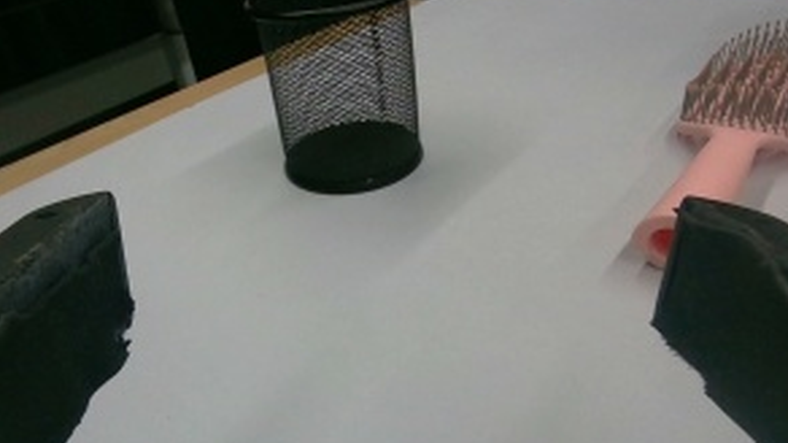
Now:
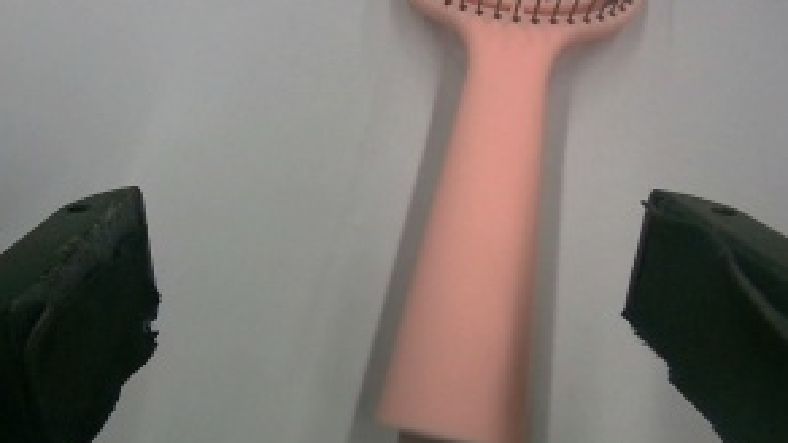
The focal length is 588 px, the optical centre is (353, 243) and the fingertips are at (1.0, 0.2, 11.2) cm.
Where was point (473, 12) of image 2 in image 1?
[715, 129]
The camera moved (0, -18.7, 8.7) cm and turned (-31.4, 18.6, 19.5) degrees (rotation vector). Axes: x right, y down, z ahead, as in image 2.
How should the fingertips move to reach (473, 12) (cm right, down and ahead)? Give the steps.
Same point in image 1: (715, 129)
Lens distortion: small
With the camera's turn undone = (715, 129) rotated by (31.4, -18.6, -19.5) degrees = (439, -361)
Disparity in y = -361 - 12 = -373 px
Pixels from centre = -361 - 243 = -604 px
Depth = (focal length * move down - pixels from centre * move ahead) / disparity = (588 * (-18.7) - (-604) * 8.7) / (-373) = (-10995.6 - (-5254.8)) / (-373) = -5740.8 / (-373) = 15.4 cm
Right of the camera = (x - centre x) * depth / focal length = (473 - 353) * 15.4 / 588 = 3.1 cm
Down from the camera = (y - centre y) * depth / focal length = (12 - 243) * 15.4 / 588 = -6.0 cm
From the fingertips = (right, down, depth) - fingertips = (3.1, -6.0, 15.4) - (1.0, 0.2, 11.2) = (2.1, -6.2, 4.2) cm
Between the fingers? no
